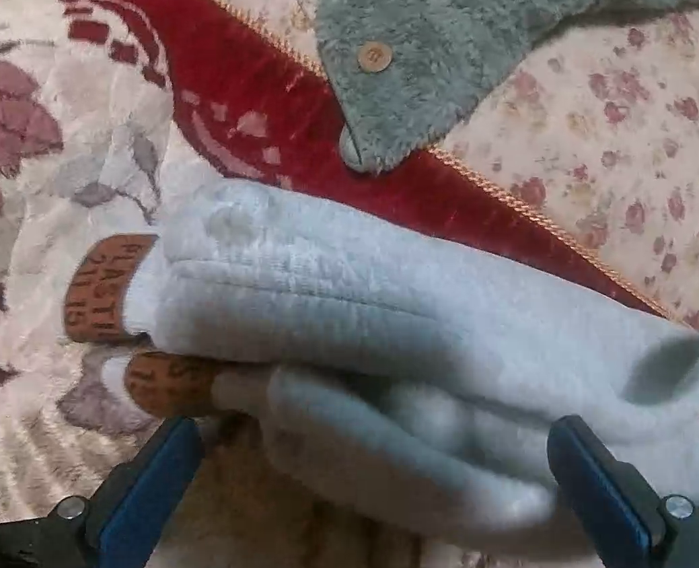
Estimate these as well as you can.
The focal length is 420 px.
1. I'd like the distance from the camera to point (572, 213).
Point (572, 213) sits about 33.1 centimetres away.
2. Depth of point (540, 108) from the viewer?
It's about 31.5 centimetres away.
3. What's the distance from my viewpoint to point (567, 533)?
I'd estimate 9.1 centimetres.
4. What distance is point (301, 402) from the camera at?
10.6 centimetres from the camera.
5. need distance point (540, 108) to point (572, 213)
Around 9.9 centimetres, point to point.
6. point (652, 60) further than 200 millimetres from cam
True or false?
True.
